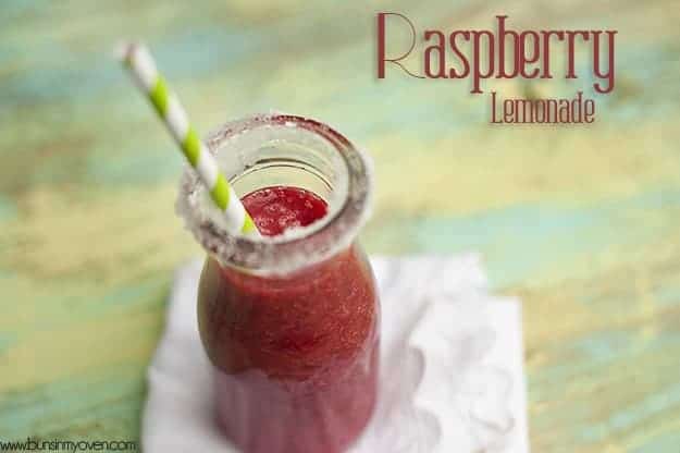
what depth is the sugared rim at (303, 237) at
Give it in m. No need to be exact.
0.45 m
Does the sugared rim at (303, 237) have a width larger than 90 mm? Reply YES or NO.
NO
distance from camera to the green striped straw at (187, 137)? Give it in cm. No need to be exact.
43 cm
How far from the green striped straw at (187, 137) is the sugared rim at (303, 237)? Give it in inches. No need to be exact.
2 in
